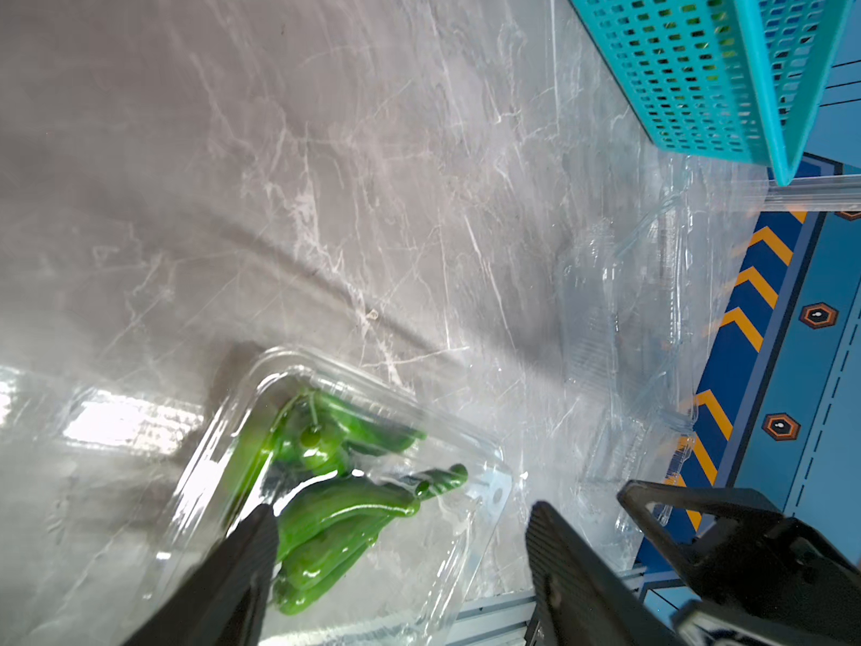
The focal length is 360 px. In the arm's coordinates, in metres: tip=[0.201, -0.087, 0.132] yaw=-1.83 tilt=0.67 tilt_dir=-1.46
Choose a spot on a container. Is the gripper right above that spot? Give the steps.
Container: pixel (314, 432)
Where the gripper would land: (271, 376)
Offset right in the image ≈ 0.004 m
Offset up in the image ≈ -0.009 m
Image right, in the arm's axes = (cos(yaw), sin(yaw)) = (cos(-1.83), sin(-1.83)) = (-0.256, -0.967)
Image up, in the arm's axes = (-sin(yaw), cos(yaw)) = (0.967, -0.256)
Move = offset right × image right + offset up × image up = 0.004 × (-0.256, -0.967) + (-0.009) × (0.967, -0.256) = (-0.010, -0.002) m
New position = tip + move = (0.201, -0.087) + (-0.010, -0.002) = (0.191, -0.089) m
Distance to move = √((-0.010)² + (-0.002)²) = 0.010 m
Lined up (within 0.02 m)? 0.010 < 0.02, so yes
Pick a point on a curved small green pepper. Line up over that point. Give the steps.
Curved small green pepper: pixel (332, 501)
Where the gripper would land: (271, 376)
Offset right in the image ≈ 0.010 m
Offset up in the image ≈ -0.046 m
Image right, in the arm's axes = (cos(yaw), sin(yaw)) = (cos(-1.83), sin(-1.83)) = (-0.256, -0.967)
Image up, in the arm's axes = (-sin(yaw), cos(yaw)) = (0.967, -0.256)
Move = offset right × image right + offset up × image up = 0.010 × (-0.256, -0.967) + (-0.046) × (0.967, -0.256) = (-0.047, 0.002) m
New position = tip + move = (0.201, -0.087) + (-0.047, 0.002) = (0.154, -0.085) m
Distance to move = √((-0.047)² + 0.002²) = 0.047 m
Already lined up (within 0.02 m)? 0.047 ≥ 0.02, so no
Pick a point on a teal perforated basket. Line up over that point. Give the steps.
Teal perforated basket: pixel (719, 68)
Where the gripper would land: (271, 376)
Offset right in the image ≈ 0.286 m
Offset up in the image ≈ 0.165 m
Image right, in the arm's axes = (cos(yaw), sin(yaw)) = (cos(-1.83), sin(-1.83)) = (-0.256, -0.967)
Image up, in the arm's axes = (-sin(yaw), cos(yaw)) = (0.967, -0.256)
Move = offset right × image right + offset up × image up = 0.286 × (-0.256, -0.967) + 0.165 × (0.967, -0.256) = (0.086, -0.319) m
New position = tip + move = (0.201, -0.087) + (0.086, -0.319) = (0.287, -0.406) m
Distance to move = √(0.086² + (-0.319)²) = 0.330 m
Already lined up (within 0.02 m)? 0.330 ≥ 0.02, so no
